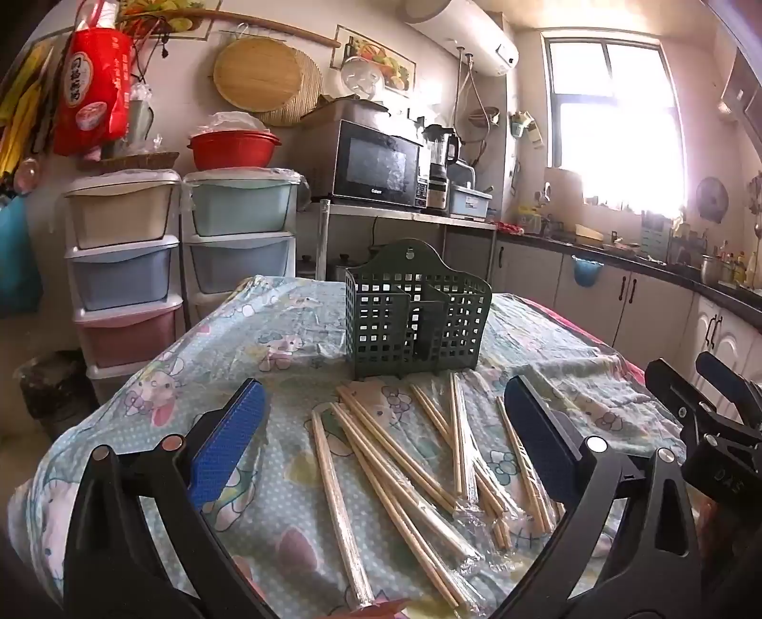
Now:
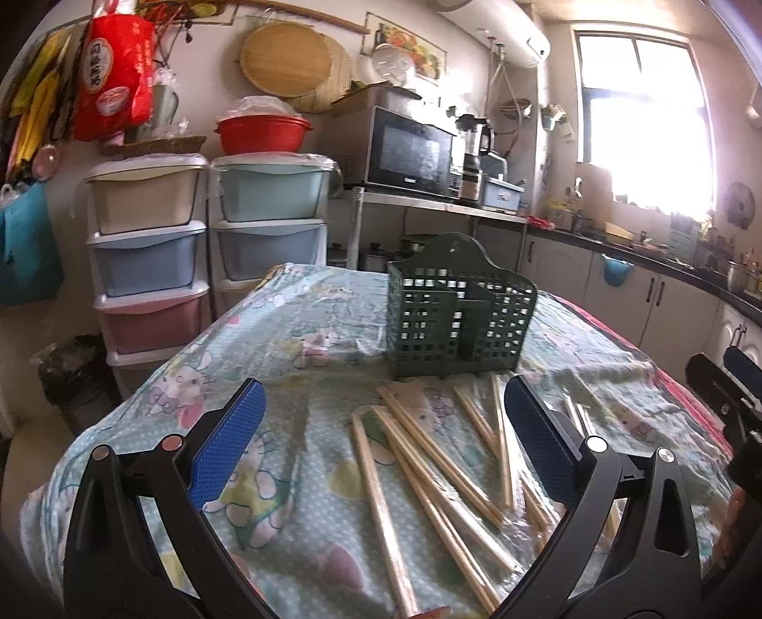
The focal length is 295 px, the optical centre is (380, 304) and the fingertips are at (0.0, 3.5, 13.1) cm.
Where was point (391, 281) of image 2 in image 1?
[348, 287]
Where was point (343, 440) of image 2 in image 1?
[302, 434]
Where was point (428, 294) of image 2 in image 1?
[384, 298]
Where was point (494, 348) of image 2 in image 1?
[451, 347]
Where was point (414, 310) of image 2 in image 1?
[370, 314]
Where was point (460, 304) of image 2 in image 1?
[415, 305]
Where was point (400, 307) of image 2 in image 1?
[357, 311]
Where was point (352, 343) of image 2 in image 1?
[315, 347]
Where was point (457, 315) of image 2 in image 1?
[415, 317]
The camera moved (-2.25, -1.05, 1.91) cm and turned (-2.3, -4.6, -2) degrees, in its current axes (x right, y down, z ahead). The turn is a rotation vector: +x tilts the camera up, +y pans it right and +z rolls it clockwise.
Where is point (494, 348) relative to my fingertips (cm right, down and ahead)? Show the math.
Same point in image 1: (451, 347)
Lens distortion: too large to triangulate
Depth: about 34.1 cm
Right of the camera: about 14.1 cm
Down from the camera: about 5.5 cm
Offset = (right, down, depth) - fingertips = (14.1, 5.5, 34.1) - (0.0, 3.5, 13.1) = (14.1, 2.0, 21.0) cm
If I closed now, would that point be between the fingertips? no
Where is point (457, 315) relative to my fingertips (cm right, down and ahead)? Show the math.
Same point in image 1: (415, 317)
Lens distortion: too large to triangulate
Depth: about 32.0 cm
Right of the camera: about 8.7 cm
Down from the camera: about 1.3 cm
Offset = (right, down, depth) - fingertips = (8.7, 1.3, 32.0) - (0.0, 3.5, 13.1) = (8.7, -2.2, 18.9) cm
If I closed now, would that point be between the fingertips? no
